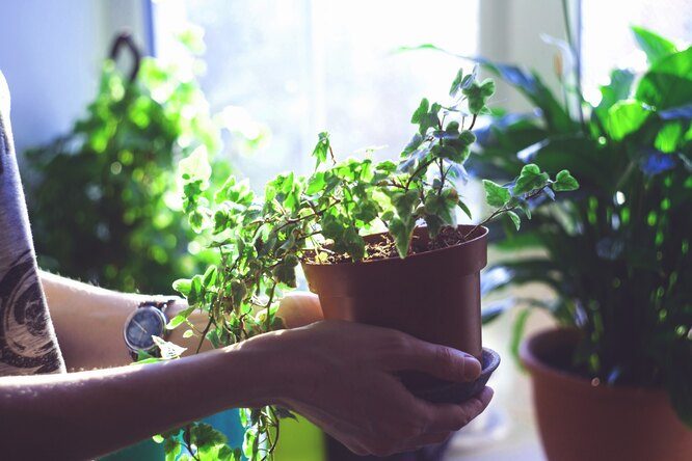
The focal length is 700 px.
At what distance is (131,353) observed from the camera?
2.67 feet

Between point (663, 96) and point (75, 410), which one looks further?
point (663, 96)

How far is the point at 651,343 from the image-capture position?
1100mm

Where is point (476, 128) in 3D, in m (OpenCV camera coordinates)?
(0.22, -0.18, 1.21)

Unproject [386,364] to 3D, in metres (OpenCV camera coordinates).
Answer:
(0.03, 0.11, 0.58)

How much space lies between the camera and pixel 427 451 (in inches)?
56.2

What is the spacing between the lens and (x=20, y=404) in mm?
501

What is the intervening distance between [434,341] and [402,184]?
0.14m

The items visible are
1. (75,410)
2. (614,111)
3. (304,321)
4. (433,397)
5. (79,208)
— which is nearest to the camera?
(75,410)

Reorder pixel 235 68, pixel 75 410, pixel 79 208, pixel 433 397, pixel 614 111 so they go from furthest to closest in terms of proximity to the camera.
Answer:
pixel 235 68 > pixel 79 208 > pixel 614 111 > pixel 433 397 > pixel 75 410

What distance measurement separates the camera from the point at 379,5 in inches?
67.0

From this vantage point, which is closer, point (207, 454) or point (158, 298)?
point (207, 454)

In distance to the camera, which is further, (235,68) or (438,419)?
(235,68)

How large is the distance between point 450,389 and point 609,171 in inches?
24.3

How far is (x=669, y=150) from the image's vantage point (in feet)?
3.55

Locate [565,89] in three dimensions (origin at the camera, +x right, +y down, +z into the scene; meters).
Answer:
(0.38, -0.24, 1.22)

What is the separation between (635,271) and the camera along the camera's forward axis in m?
1.16

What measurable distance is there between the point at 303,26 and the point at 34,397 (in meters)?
1.44

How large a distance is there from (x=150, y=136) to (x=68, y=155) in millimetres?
180

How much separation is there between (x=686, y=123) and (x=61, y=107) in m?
1.38

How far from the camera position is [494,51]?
1.65 meters

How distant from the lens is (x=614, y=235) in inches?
45.3

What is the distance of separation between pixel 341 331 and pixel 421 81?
125 cm
